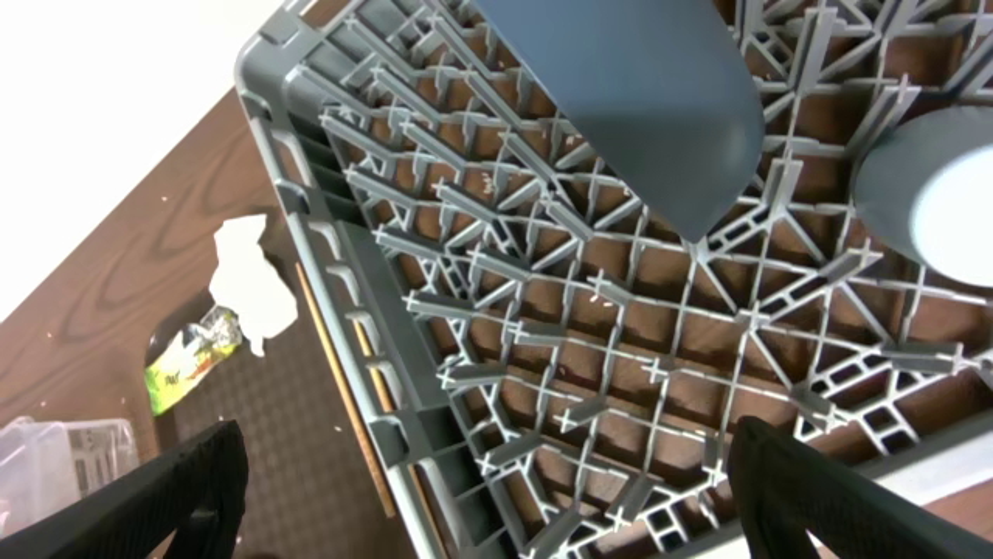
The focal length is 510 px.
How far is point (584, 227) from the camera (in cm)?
35.0
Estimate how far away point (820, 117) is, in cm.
30.3
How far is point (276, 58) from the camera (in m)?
0.42
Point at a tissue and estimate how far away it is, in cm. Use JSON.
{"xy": [250, 289], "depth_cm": 47.9}
